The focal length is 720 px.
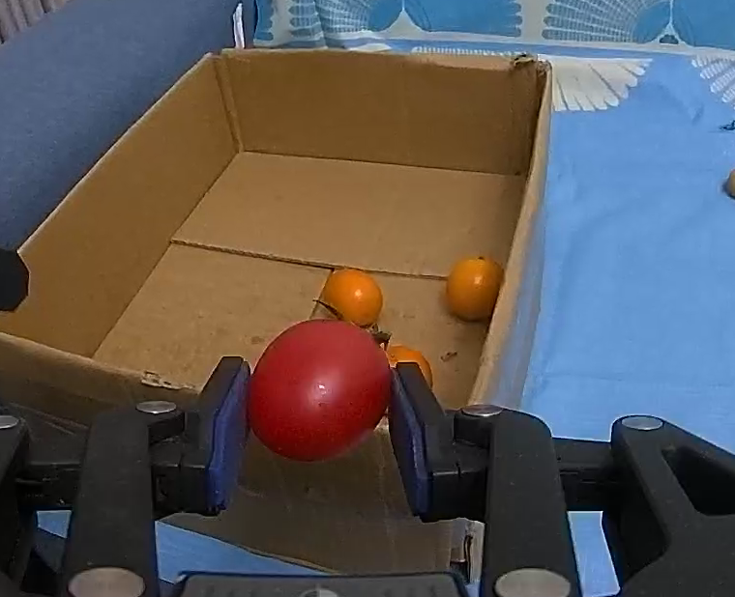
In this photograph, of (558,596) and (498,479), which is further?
(498,479)

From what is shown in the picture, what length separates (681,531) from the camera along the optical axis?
0.07 m

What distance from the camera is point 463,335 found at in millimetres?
450

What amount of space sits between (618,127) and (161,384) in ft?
1.64

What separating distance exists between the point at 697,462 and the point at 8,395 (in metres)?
0.38

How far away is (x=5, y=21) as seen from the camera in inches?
39.00

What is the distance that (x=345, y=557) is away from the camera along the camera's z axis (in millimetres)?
360

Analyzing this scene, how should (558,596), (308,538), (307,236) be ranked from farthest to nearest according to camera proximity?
(307,236)
(308,538)
(558,596)

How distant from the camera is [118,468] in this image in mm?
82

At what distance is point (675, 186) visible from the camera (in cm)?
56.5

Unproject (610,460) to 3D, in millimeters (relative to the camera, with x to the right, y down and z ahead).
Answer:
(34, 23, 95)

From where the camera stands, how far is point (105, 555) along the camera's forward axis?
0.213 ft

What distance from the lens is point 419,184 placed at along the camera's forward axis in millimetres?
573

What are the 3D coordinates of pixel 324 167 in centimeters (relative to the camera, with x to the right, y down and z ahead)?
(-3.6, -11.0, 60.5)

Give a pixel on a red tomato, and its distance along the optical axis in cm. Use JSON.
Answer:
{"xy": [319, 388], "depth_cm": 13.2}

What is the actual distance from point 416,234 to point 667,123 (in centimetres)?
29.0

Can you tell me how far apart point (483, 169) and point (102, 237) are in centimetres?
30.0
